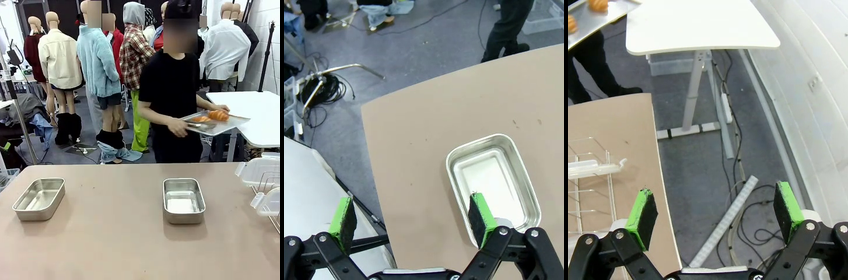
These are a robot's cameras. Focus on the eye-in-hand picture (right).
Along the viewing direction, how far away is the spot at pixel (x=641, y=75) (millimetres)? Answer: 1792 millimetres
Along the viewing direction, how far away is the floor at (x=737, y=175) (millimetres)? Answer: 1545 millimetres
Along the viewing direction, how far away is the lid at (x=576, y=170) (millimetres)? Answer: 348 millimetres
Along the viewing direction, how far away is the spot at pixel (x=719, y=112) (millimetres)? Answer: 1777 millimetres
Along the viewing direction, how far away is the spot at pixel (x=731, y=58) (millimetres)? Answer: 2131 millimetres
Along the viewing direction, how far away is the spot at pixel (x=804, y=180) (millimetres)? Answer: 1521 millimetres
